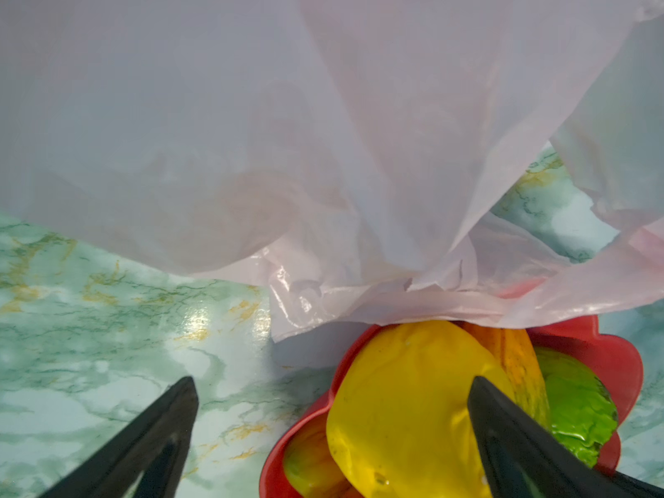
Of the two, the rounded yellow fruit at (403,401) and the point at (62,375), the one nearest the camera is the rounded yellow fruit at (403,401).
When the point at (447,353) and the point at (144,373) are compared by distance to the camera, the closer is the point at (447,353).
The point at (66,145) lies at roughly thirteen centimetres from the camera.
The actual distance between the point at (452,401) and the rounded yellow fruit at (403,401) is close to two centimetres.
